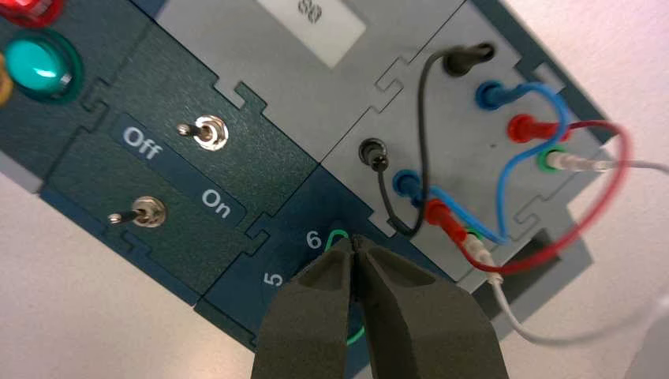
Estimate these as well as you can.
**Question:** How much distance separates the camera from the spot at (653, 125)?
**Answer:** about 24.6 cm

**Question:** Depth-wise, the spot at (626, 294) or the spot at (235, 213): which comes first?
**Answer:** the spot at (235, 213)

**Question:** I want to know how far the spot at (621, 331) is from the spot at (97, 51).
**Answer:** about 42.8 cm

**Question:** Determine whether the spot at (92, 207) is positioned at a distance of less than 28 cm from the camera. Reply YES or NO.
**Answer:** YES

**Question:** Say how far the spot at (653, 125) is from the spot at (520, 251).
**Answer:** about 17.3 cm

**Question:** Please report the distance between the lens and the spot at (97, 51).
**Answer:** about 15.2 cm

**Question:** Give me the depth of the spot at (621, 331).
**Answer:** about 29.1 cm

